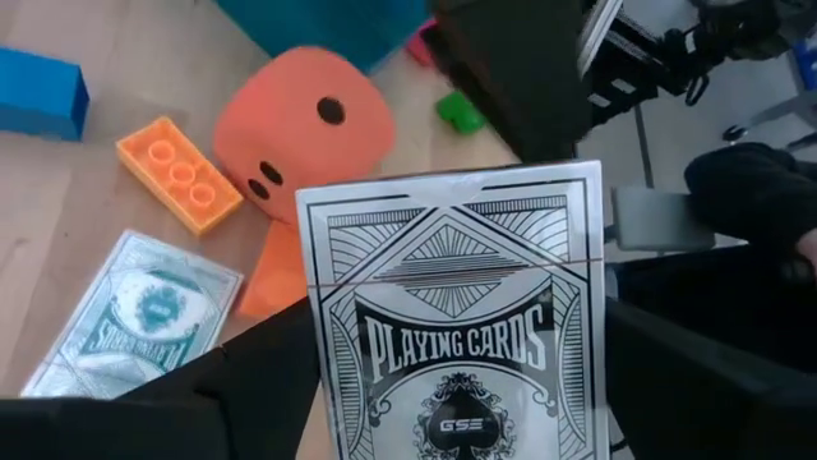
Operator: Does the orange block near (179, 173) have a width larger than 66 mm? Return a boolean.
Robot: False
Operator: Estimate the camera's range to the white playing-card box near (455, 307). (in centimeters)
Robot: 9 cm.
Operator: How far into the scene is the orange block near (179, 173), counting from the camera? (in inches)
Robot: 9 in or so.
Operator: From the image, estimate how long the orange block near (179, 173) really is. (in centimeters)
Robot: Maybe 7 cm.
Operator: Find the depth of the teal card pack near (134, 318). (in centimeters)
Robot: It's roughly 21 cm from the lens.
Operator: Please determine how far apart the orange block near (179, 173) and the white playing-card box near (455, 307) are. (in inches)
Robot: Somewhere around 8 in.
